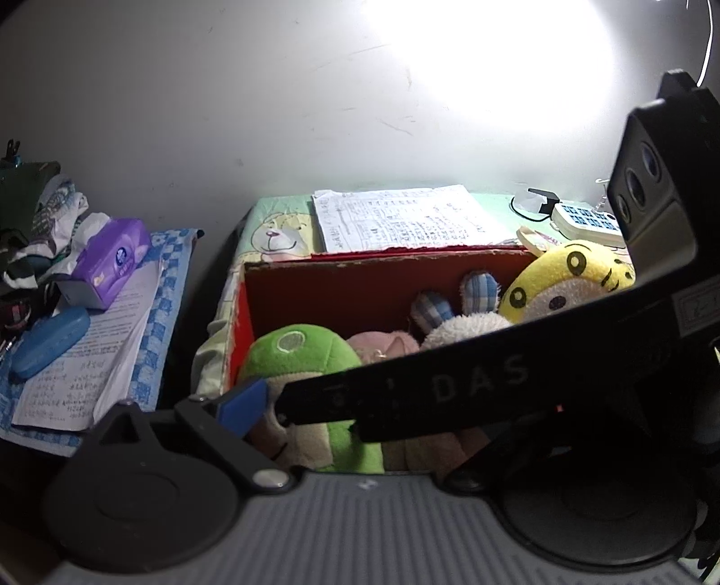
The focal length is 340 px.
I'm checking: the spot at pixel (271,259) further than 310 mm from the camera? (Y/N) Y.
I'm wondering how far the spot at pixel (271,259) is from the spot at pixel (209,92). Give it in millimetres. 318 mm.
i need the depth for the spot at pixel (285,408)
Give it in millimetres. 125 mm.
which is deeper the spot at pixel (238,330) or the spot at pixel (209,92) The spot at pixel (209,92).
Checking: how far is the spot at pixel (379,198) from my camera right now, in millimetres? 552 mm.
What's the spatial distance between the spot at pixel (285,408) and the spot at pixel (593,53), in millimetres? 797 mm.
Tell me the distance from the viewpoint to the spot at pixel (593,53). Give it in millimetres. 429 mm.
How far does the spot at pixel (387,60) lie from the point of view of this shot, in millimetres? 446 mm.
